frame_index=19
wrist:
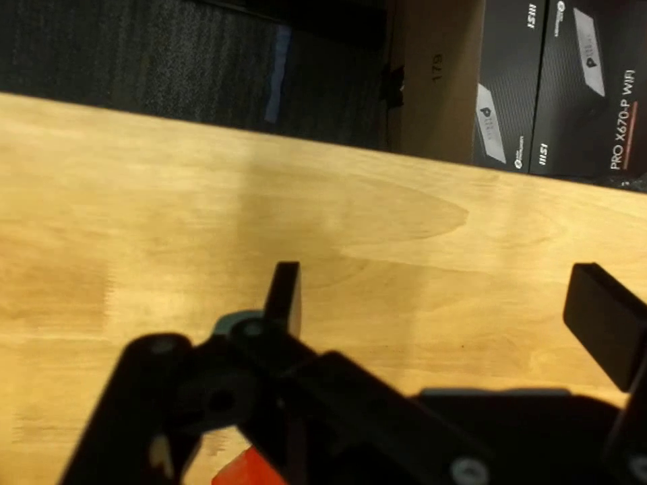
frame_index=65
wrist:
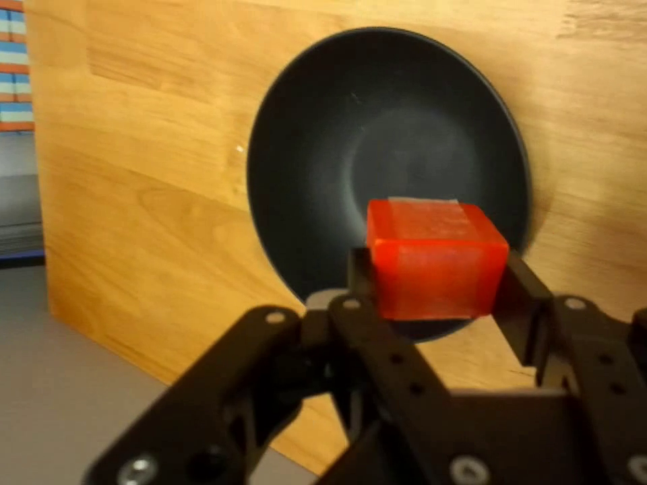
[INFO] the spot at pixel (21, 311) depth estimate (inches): 25
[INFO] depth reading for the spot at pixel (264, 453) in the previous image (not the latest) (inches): 4
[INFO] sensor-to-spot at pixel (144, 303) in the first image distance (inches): 13
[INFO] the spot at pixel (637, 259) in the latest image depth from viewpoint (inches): 10
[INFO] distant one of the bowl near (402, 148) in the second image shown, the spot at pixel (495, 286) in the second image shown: bowl near (402, 148) in the second image shown
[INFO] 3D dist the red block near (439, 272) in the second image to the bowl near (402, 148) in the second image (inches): 7
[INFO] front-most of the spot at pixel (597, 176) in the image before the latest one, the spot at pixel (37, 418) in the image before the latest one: spot at pixel (37, 418) in the image before the latest one
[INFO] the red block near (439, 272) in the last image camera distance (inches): 6
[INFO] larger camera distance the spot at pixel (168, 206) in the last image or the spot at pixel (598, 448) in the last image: spot at pixel (168, 206) in the last image
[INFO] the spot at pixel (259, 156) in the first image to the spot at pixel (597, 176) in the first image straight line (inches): 35
